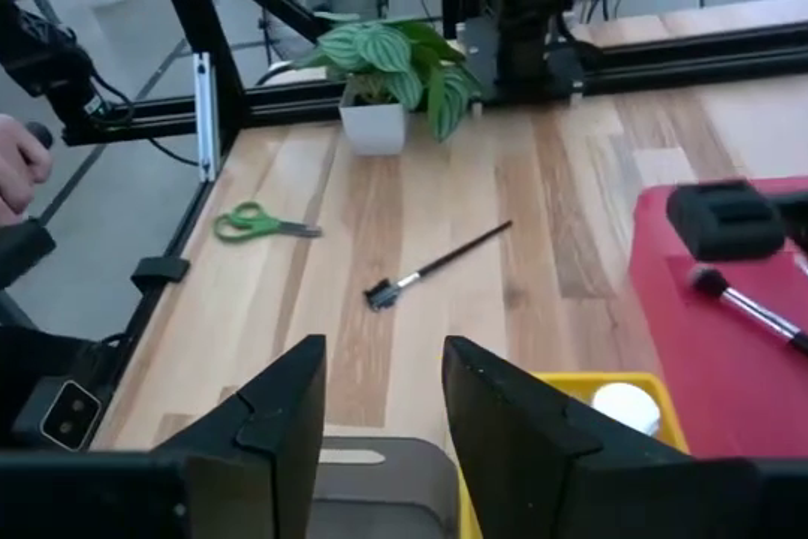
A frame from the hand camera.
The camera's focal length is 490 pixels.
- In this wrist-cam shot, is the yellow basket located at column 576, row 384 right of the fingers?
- yes
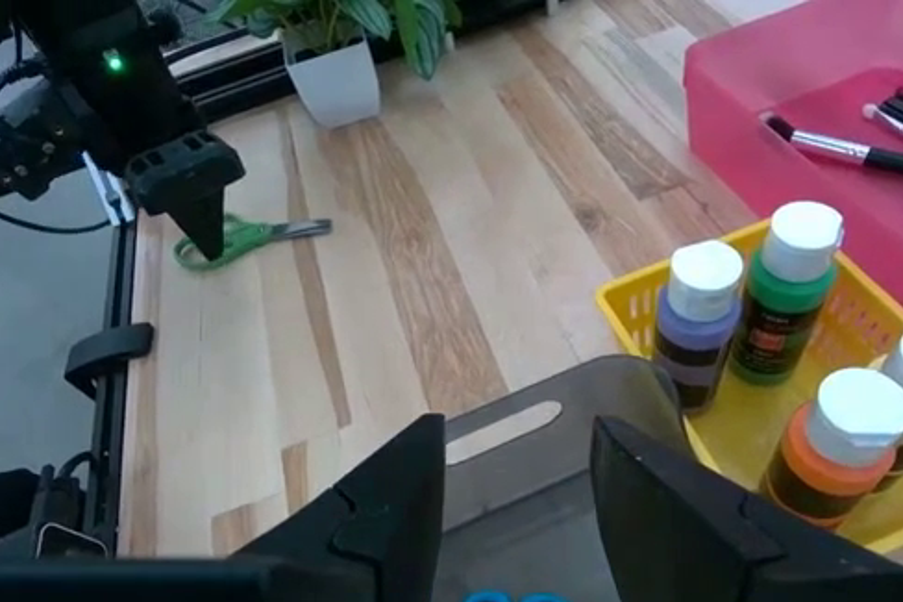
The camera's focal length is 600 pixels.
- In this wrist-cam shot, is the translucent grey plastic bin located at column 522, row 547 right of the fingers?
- yes
